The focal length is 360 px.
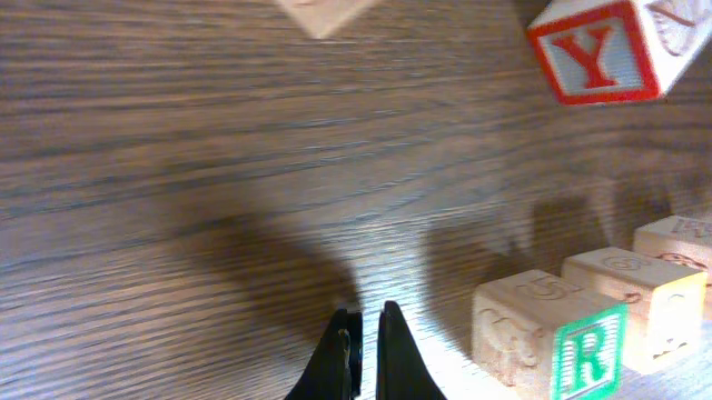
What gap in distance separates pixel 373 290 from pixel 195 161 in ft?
0.196

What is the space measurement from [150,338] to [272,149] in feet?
0.173

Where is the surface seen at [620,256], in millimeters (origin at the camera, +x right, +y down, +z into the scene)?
(101, 21, 137)

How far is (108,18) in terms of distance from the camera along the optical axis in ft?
0.237

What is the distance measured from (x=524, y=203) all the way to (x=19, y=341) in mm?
142

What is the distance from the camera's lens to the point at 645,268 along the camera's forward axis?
0.408 ft

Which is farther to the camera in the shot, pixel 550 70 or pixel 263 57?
pixel 550 70

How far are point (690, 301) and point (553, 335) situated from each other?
6.8cm

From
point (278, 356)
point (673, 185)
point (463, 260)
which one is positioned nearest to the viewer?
point (278, 356)

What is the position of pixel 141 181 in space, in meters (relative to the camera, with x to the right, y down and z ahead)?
(-0.047, -0.004, 0.079)

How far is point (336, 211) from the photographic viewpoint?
0.098 meters

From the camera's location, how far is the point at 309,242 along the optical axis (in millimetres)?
96

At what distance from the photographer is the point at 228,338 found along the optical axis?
91mm

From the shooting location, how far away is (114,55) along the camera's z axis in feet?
0.241

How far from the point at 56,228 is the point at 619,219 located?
0.189 meters

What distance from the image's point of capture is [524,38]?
11.6 cm

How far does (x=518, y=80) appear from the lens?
0.387ft

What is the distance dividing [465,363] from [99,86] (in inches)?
5.22

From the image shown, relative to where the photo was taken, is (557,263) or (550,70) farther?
(557,263)

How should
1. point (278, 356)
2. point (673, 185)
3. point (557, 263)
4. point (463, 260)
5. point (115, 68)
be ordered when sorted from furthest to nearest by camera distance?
point (673, 185) > point (557, 263) > point (463, 260) > point (278, 356) > point (115, 68)

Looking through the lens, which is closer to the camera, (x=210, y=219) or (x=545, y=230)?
(x=210, y=219)

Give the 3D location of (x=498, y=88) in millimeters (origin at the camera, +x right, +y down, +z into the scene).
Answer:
(45, -36, 115)

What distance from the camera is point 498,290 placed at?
117 mm
